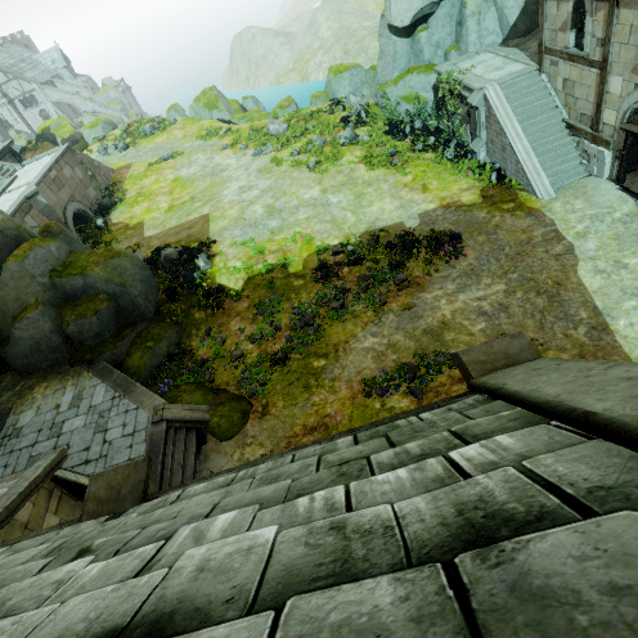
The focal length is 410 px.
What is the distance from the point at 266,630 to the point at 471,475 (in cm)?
140

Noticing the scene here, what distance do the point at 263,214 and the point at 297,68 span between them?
5426 cm

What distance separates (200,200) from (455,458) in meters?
27.2

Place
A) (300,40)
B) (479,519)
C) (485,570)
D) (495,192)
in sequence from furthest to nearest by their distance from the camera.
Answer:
(300,40)
(495,192)
(479,519)
(485,570)

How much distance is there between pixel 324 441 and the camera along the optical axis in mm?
4981

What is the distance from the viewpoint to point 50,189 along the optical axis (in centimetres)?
2626

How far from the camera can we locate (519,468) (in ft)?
7.70

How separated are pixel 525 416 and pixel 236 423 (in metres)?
13.1

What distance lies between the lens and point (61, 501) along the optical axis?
9.58 metres

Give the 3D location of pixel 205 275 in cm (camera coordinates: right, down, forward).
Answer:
(-586, -224, 2042)

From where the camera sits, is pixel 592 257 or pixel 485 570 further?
pixel 592 257

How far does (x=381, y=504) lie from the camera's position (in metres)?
2.53

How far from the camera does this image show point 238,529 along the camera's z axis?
290 centimetres

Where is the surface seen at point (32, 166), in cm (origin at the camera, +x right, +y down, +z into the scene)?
(-2218, -1179, 2937)

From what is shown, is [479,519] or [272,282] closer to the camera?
[479,519]

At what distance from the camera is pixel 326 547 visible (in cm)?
219

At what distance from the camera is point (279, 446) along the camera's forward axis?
46.0ft

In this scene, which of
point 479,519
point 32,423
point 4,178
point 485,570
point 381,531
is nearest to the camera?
point 485,570

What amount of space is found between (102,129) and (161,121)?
7198 millimetres

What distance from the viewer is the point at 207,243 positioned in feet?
73.0

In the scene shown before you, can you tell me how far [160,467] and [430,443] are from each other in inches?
490

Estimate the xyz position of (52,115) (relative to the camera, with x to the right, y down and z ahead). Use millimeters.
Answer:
(-44092, -33615, 62180)

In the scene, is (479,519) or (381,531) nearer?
(479,519)
